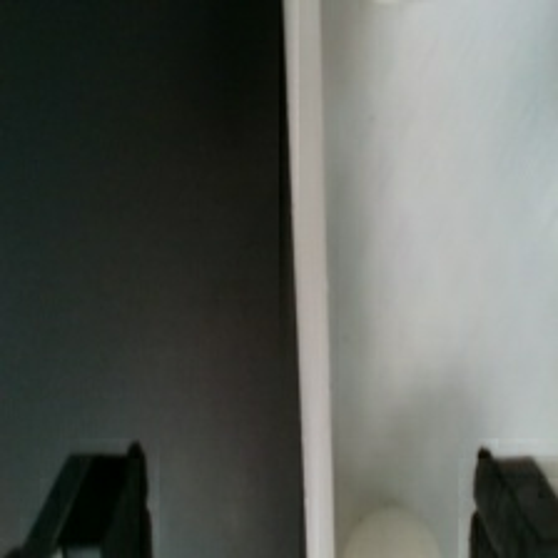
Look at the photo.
Guess how far point column 145, row 165 is from the lens. It's about 109 millimeters away.
Guess how far point column 462, row 290 is from the lens. It's about 108 millimeters away.
Guess how far point column 359, row 75 is from the lens. It's about 98 millimeters away.
Guess how far point column 148, row 128 is from the lens. It's about 107 millimeters away.
